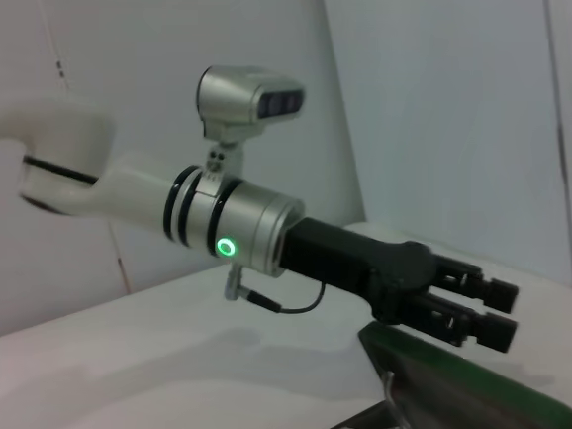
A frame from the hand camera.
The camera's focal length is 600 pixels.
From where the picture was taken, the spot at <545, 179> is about 56.9 centimetres away.
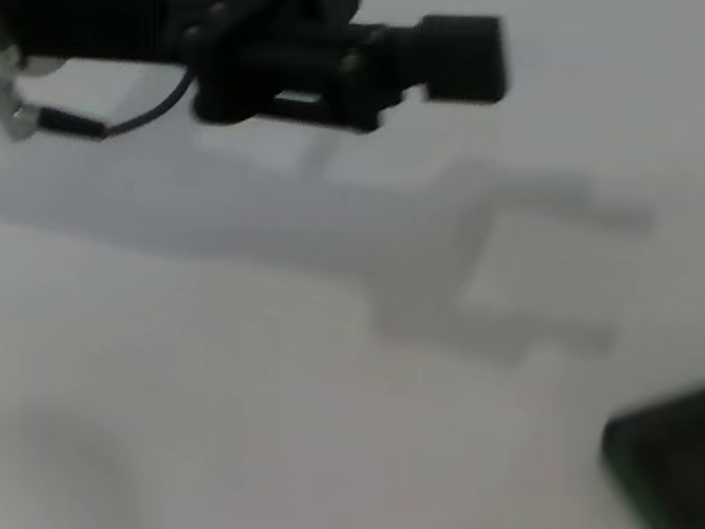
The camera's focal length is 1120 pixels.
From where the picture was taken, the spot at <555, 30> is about 50.4 centimetres away.
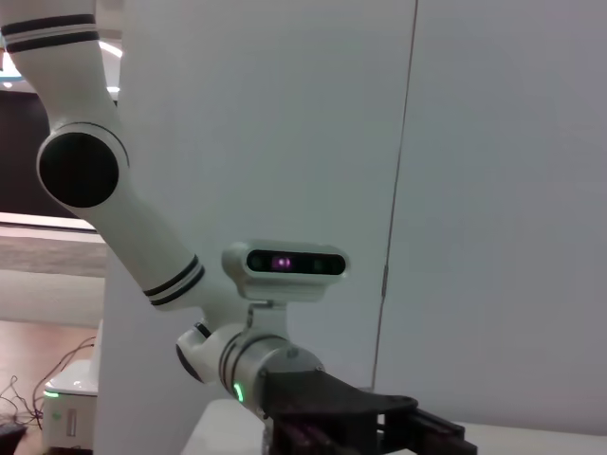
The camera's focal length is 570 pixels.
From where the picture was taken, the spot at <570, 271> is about 76.7 centimetres away.
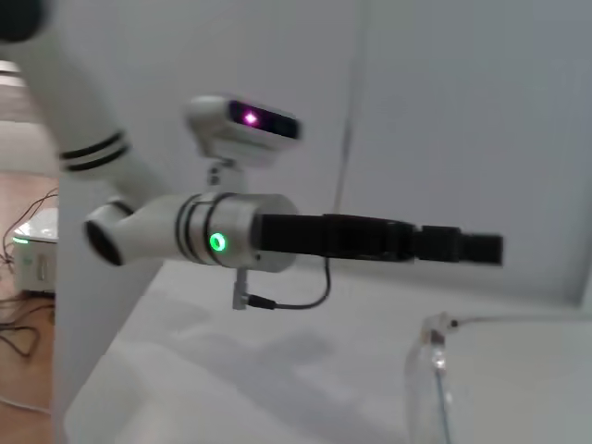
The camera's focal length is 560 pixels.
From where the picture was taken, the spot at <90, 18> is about 67.8 centimetres away.
